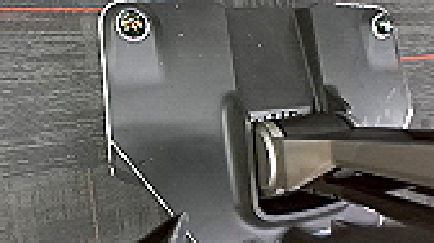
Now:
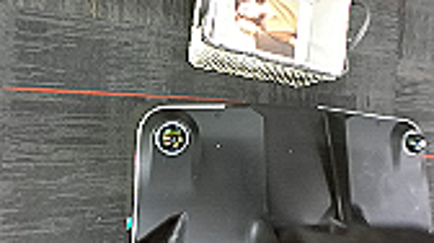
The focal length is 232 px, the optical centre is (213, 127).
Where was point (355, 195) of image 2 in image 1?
[327, 78]
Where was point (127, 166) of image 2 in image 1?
hidden
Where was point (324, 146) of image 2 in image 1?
[293, 40]
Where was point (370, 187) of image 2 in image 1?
[343, 71]
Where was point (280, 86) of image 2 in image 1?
[254, 11]
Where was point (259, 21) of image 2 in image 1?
out of view
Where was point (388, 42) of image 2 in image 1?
out of view
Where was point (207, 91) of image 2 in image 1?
hidden
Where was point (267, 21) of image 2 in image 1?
out of view
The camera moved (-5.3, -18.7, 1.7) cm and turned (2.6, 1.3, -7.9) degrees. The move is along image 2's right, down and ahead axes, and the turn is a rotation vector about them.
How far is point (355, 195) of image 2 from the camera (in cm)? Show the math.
Same point in image 1: (327, 78)
Lens distortion: small
Corrected for the turn = (327, 78) rotated by (-2.6, -1.3, 7.9) degrees = (325, 105)
Shift in y = 105 − 195 = -90 px
Pixels from centre = 105 − 127 = -22 px
Depth = (focal length × move down − pixels from centre × move ahead) ÷ shift = (232 × (-18.7) − (-22) × 1.7) ÷ (-90) = (-4338.4 − (-37.4)) ÷ (-90) = -4301 ÷ (-90) = 47.8 cm
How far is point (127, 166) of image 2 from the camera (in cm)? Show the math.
Same point in image 1: hidden, so can't triangulate
Depth ≈ 61.4 cm
